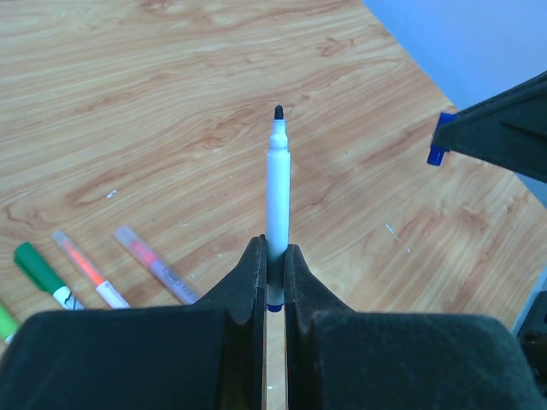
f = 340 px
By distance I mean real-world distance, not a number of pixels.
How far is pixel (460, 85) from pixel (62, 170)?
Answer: 61.5 centimetres
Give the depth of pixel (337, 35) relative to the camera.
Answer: 50.7 centimetres
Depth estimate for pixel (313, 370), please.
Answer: 3.0 centimetres
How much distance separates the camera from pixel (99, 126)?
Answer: 30.3 centimetres
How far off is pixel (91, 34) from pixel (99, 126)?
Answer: 11.7 centimetres
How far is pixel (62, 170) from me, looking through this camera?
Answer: 27.4 centimetres
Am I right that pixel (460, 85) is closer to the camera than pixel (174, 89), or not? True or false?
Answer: false
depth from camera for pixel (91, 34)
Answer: 34.2 centimetres
